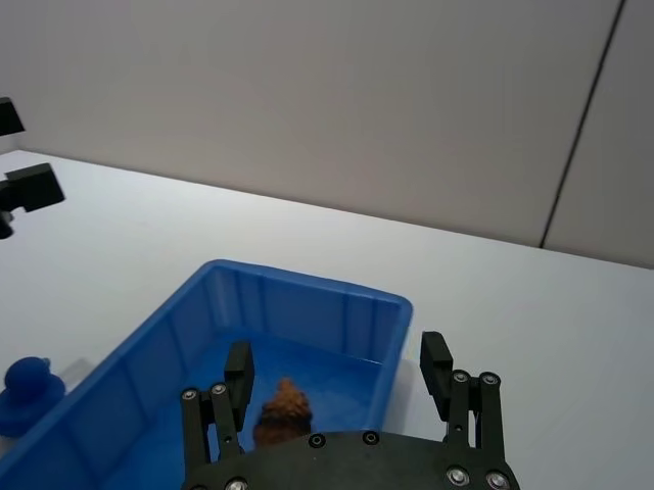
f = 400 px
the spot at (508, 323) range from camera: 38 cm.
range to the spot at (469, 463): 9 cm.
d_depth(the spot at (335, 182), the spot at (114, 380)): 30 cm.
